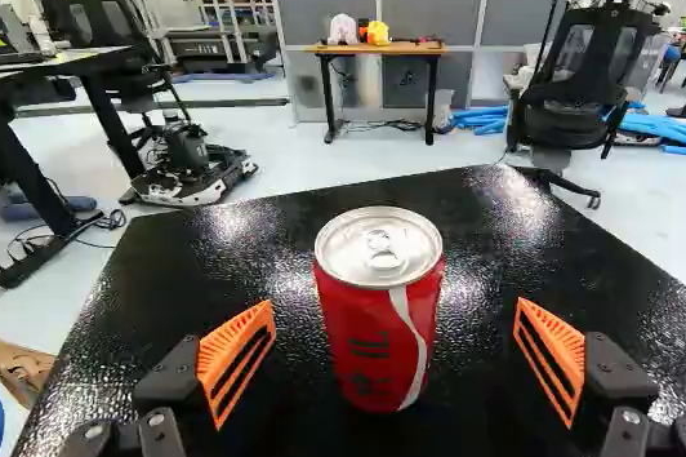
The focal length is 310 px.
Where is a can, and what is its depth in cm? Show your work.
Position in the image: (375, 319)
Opposite edges: (321, 309), (436, 309)
Size in pixels = 436 - 321 = 115 px
Real size ≈ 4.9 cm
Distance = focal length * real size / size in pixels = 310 * 4.9 / 115 = 13.2 cm
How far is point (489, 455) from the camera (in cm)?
16.0
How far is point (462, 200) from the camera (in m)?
0.36
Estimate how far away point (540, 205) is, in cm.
35.2
